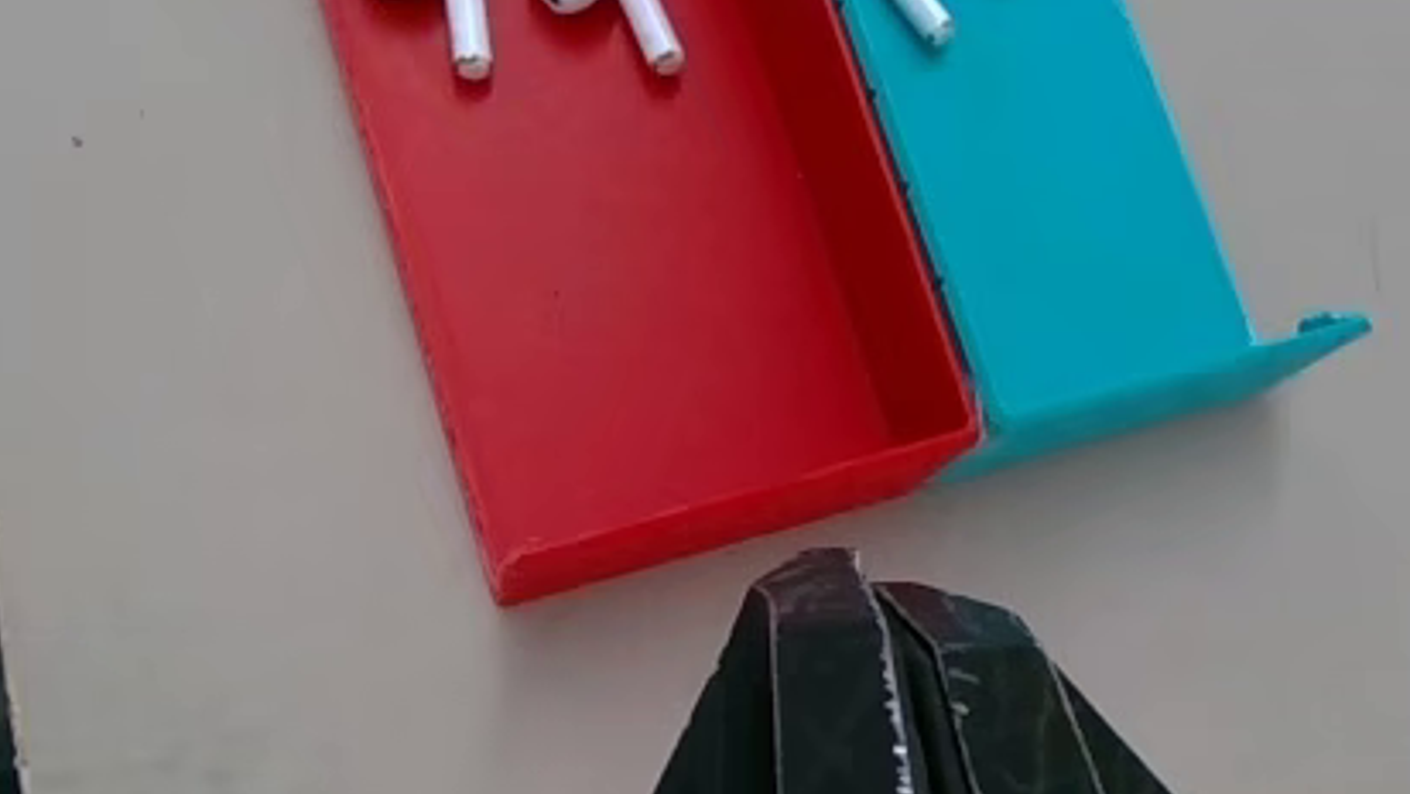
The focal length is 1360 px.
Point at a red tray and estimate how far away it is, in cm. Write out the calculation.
Pixel: (686, 340)
Edges: (375, 168), (840, 30)
Size in the image = sqrt((840 - 375)^2 + (168 - 30)^2) = 485 px
Physical size: about 7.8 cm
Depth = focal length * physical size / size in the image = 1360 * 7.8 / 485 = 21.9 cm
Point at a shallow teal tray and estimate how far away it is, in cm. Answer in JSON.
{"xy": [1090, 289], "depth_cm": 24.3}
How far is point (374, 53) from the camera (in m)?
0.222
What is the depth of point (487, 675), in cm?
20.5
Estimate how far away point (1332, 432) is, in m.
0.249
